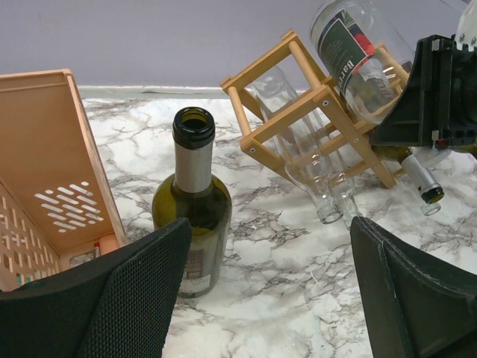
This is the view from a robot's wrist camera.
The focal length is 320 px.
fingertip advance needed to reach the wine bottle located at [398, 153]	25.0 cm
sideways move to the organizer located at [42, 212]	Left by 25.4 cm
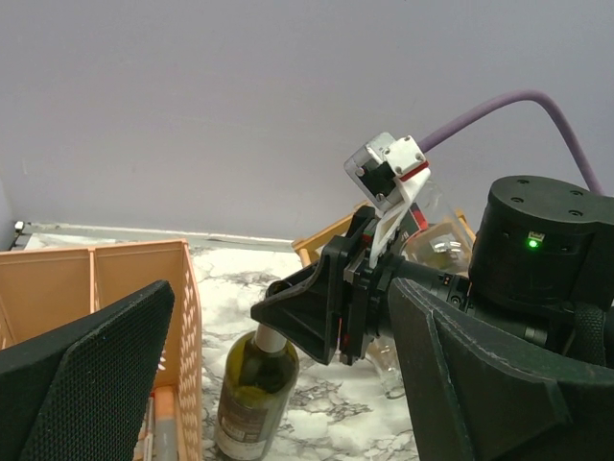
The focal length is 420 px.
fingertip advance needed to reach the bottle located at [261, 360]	7.8 cm
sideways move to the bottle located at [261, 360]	Left by 2.8 cm
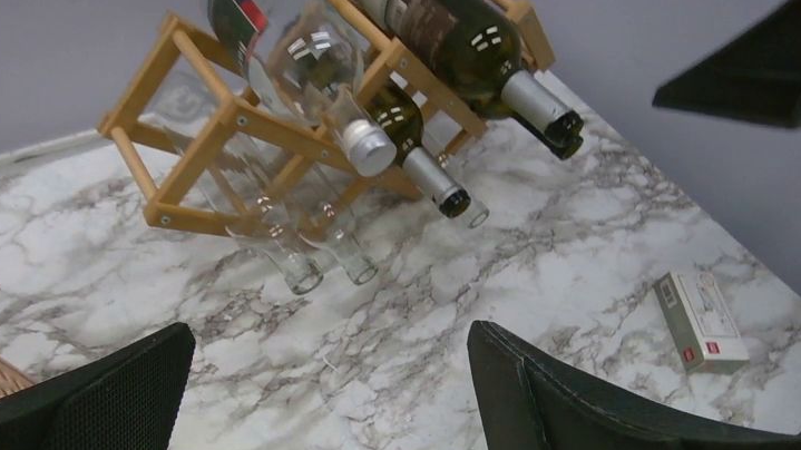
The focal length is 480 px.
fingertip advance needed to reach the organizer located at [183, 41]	31.3 cm
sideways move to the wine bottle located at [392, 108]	Right by 4.7 cm
